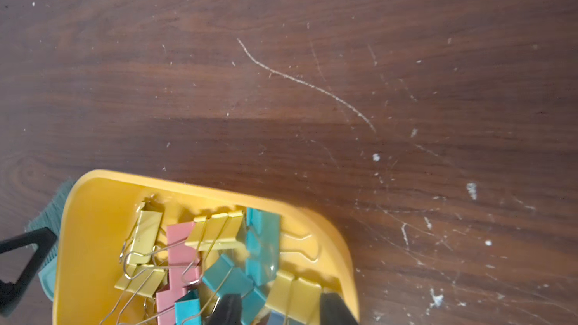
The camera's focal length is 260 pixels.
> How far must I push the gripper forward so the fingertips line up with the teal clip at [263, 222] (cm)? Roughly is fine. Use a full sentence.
The fingertips would draw even with the teal clip at [263, 222] after a forward move of 10cm.
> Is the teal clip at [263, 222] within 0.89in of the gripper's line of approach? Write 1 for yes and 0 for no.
0
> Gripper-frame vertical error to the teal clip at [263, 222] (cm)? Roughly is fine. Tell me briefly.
It's 4cm down in the gripper's frame.
